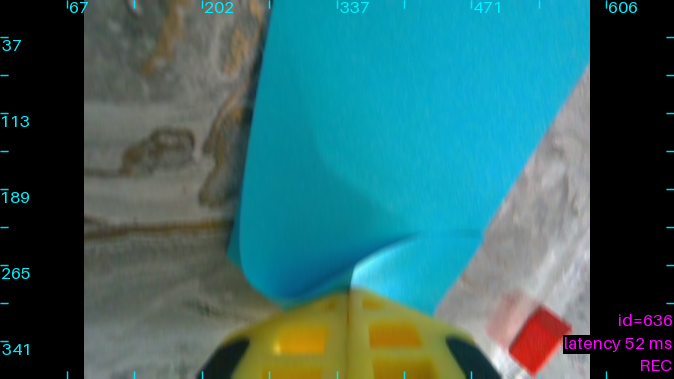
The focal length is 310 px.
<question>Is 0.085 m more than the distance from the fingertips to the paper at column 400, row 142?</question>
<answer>Yes.</answer>
